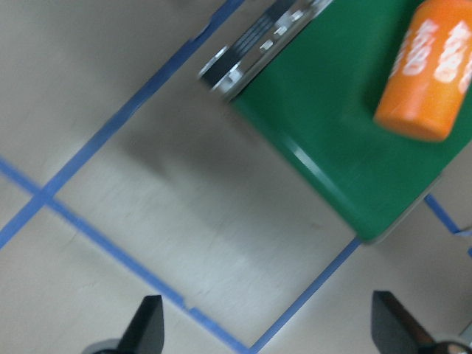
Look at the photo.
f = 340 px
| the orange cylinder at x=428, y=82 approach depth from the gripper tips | 3 in |
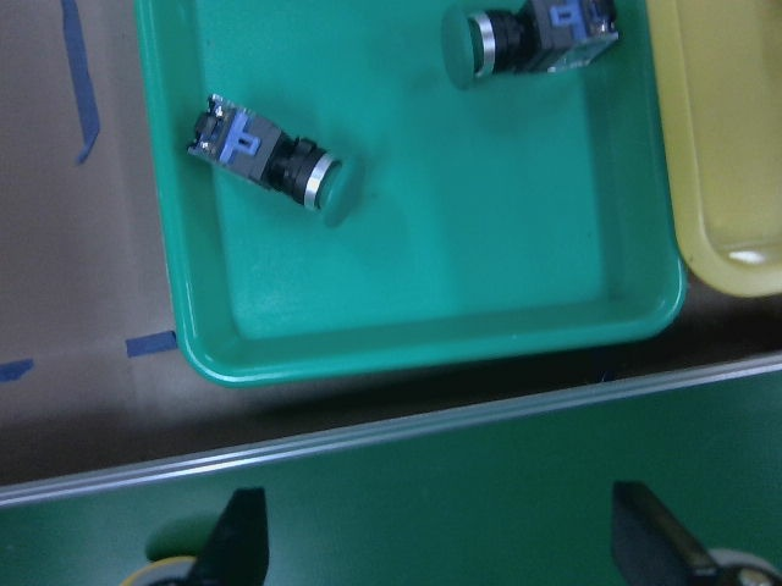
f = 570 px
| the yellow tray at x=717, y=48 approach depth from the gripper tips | 6 in |
